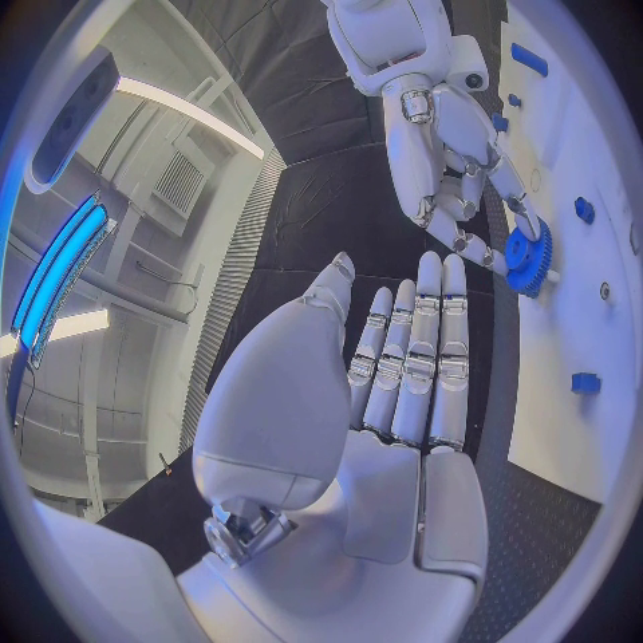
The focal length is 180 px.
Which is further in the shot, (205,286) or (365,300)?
(205,286)

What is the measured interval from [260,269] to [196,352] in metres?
0.782

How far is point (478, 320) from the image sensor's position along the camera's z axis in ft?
1.846

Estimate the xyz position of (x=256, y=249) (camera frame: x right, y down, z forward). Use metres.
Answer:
(-0.458, -0.406, 1.150)

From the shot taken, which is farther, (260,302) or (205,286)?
(205,286)

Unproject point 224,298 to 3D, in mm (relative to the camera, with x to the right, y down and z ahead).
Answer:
(-721, -151, 1197)

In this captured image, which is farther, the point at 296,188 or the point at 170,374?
the point at 170,374

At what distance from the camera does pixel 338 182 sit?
944 millimetres

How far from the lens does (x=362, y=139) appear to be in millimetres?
943

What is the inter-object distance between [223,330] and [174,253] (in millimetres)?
1267

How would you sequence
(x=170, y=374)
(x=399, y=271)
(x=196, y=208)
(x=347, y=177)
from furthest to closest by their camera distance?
(x=196, y=208)
(x=170, y=374)
(x=347, y=177)
(x=399, y=271)

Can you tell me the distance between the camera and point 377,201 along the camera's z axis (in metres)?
0.815

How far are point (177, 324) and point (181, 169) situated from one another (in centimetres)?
131.9

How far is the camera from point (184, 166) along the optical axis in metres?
1.306

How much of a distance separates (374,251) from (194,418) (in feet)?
4.851

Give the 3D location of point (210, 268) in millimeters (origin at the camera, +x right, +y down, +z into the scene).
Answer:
(-977, -385, 1369)

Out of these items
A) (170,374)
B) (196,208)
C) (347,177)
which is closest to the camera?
(347,177)

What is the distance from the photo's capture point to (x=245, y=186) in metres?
1.448

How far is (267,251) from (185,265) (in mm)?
1278

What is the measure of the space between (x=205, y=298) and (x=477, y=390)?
1782mm

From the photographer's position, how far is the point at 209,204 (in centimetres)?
169.8

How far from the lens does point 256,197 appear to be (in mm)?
1310

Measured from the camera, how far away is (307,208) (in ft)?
3.248
